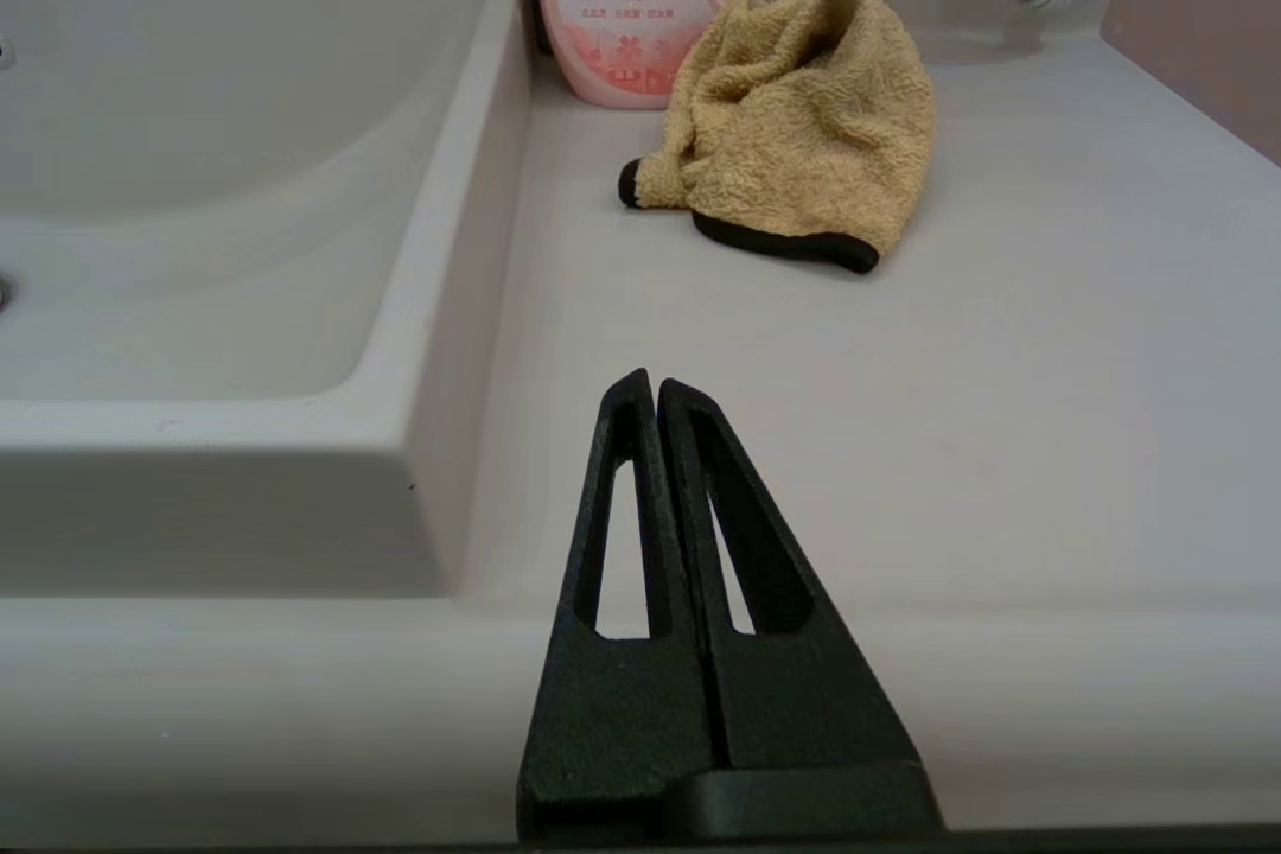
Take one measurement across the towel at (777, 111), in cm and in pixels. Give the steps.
Real span ≈ 12.2 cm
Opposite edges: (677, 73), (926, 169)
Apparent span = sqrt((926 - 677)^2 + (169 - 73)^2) = 267 px
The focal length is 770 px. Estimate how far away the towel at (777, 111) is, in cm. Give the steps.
Depth = focal length * real span / apparent span = 770 * 12.2 / 267 = 35.2 cm
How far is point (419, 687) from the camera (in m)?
0.181
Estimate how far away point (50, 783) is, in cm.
17.7
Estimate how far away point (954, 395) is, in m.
0.256
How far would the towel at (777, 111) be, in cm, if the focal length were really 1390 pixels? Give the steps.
Depth = focal length * real span / apparent span = 1390 * 12.2 / 267 = 63.5 cm
